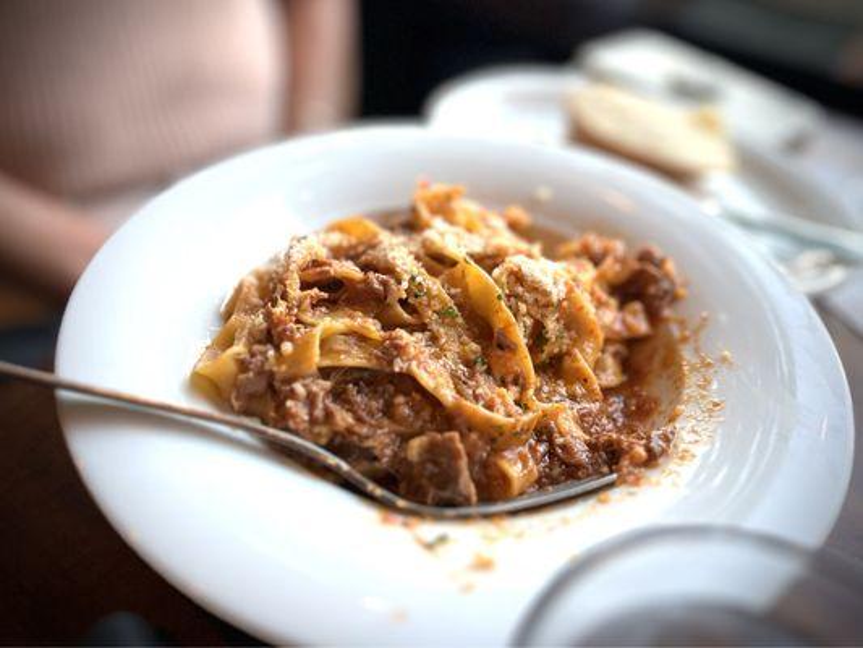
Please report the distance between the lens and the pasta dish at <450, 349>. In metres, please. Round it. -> The camera is 0.45 m from the pasta dish at <450, 349>.
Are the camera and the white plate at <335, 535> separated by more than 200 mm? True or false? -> True.
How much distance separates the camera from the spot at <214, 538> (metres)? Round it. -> That's 0.36 m.
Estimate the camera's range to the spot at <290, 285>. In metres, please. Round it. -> About 0.44 m.
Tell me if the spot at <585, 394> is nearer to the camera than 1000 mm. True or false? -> True.
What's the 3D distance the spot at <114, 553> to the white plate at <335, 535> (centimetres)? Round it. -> Best guess: 8 cm.
